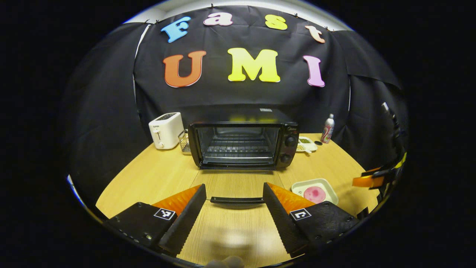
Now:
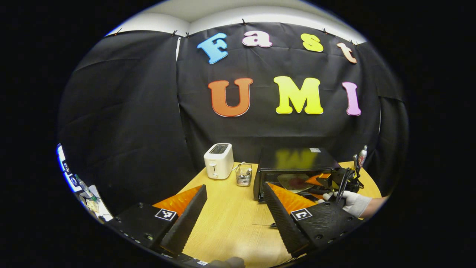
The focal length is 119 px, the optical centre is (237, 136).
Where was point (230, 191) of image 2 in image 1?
[174, 161]
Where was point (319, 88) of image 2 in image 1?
[276, 59]
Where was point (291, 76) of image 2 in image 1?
[247, 48]
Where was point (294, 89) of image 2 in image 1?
[249, 58]
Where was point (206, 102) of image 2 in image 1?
[160, 76]
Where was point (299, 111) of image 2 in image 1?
[253, 78]
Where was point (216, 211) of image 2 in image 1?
[156, 182]
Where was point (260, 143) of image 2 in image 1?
[211, 113]
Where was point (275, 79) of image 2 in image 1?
[229, 51]
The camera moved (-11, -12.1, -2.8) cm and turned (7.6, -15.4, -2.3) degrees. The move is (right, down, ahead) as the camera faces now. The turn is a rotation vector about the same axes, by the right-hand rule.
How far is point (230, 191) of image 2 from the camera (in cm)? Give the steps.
In image 1: (174, 161)
Lens distortion: too large to triangulate
Depth ≈ 49.1 cm
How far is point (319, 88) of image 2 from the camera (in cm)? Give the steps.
In image 1: (276, 59)
Lens distortion: too large to triangulate
Depth ≈ 58.8 cm
